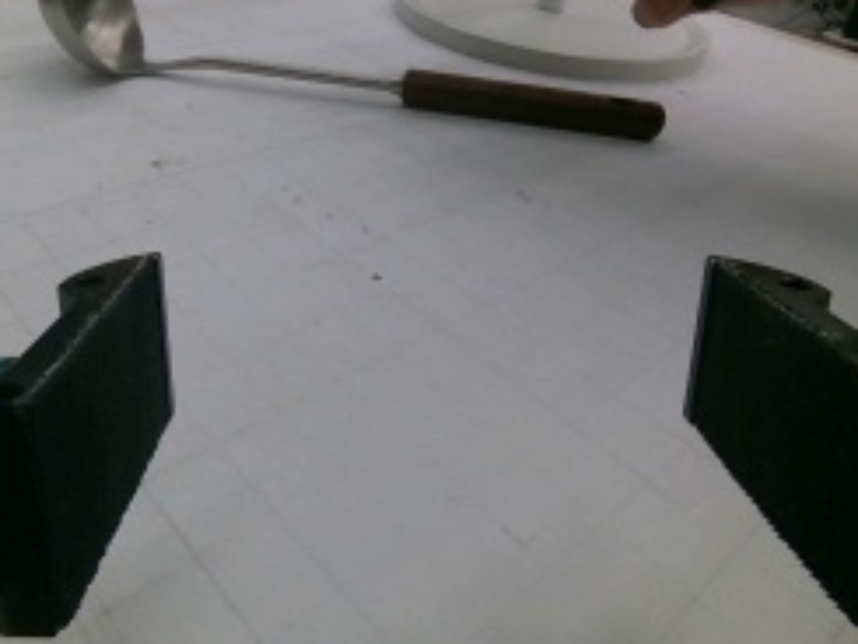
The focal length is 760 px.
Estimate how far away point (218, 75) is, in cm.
38.5
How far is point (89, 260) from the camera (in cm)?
24.2
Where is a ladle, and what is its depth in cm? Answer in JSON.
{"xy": [85, 5], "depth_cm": 36.5}
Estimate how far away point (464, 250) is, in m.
0.27
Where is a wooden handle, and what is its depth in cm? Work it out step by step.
Position in the image: (565, 110)
Opposite edges: (405, 87), (665, 124)
Size in pixels = √((665 − 405)² + (124 − 87)²) = 263 px
True size ≈ 12.7 cm
Distance from the camera = focal length × true size / size in pixels = 760 × 12.7 / 263 = 36.7 cm
